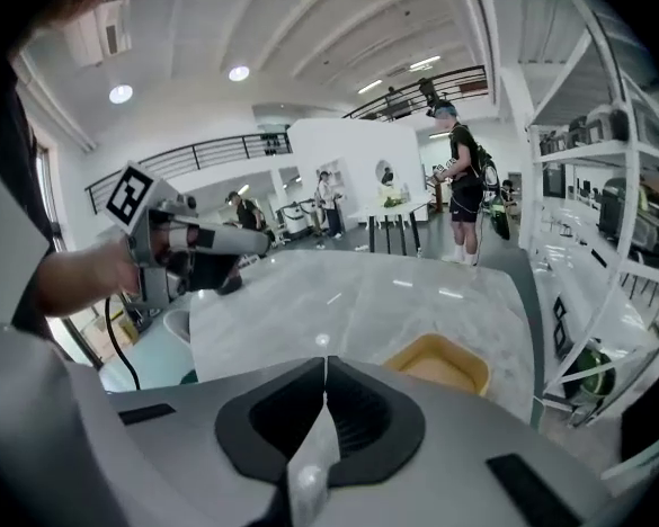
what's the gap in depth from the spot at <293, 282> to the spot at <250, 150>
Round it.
4.0 meters

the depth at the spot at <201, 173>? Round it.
3.7 meters

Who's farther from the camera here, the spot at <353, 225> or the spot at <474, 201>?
the spot at <353, 225>

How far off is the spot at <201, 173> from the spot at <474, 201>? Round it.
5.6 meters

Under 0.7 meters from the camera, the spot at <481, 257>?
no

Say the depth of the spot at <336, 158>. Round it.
4.1 meters

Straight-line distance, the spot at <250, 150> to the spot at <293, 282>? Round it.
5.9 meters

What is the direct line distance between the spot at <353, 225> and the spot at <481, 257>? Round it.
3.3 meters

